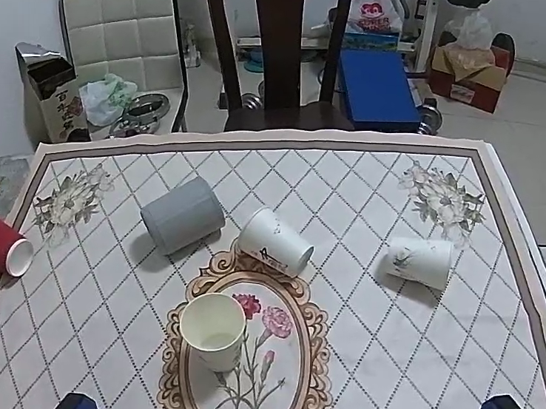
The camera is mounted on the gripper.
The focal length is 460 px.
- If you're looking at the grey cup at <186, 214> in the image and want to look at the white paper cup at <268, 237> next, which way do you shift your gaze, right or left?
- right
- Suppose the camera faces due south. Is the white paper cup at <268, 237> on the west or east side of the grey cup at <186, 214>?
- west
